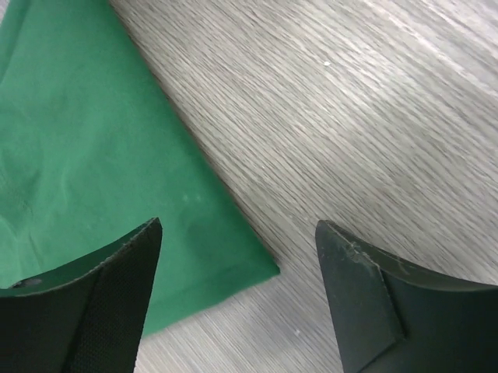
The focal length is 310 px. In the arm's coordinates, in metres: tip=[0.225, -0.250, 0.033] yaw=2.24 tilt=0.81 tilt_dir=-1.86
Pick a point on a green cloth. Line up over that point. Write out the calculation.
Green cloth: at (99, 157)
Going straight down, the gripper lands at: (262, 213)
Offset right in the picture ≈ -0.122 m
Offset up in the picture ≈ 0.023 m
Picture right, in the arm's axes = (cos(yaw), sin(yaw)) = (cos(2.24), sin(2.24)) = (-0.620, 0.784)
Picture up, in the arm's axes = (-sin(yaw), cos(yaw)) = (-0.784, -0.620)
Move = offset right × picture right + offset up × picture up = -0.122 × (-0.620, 0.784) + 0.023 × (-0.784, -0.620) = (0.058, -0.110) m
Goal = tip + move = (0.225, -0.250) + (0.058, -0.110) = (0.283, -0.360) m
Length of the move = √(0.058² + (-0.110)²) = 0.124 m
Already lined up (within 0.02 m)? 0.124 ≥ 0.02, so no
